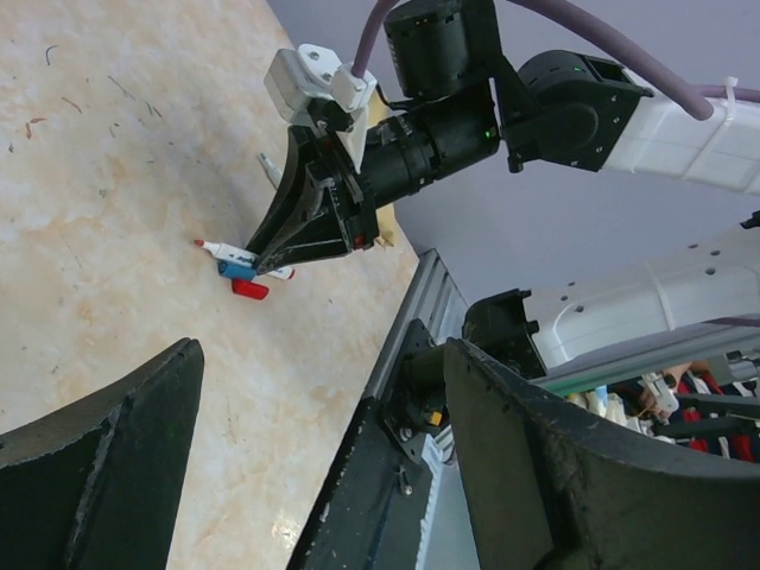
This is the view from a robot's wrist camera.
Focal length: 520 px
What left-right shift would put the TCP in line with the marker pen at 223,252?
0.076 m to the left.
Depth reading at the marker pen at 223,252?
0.394 m.
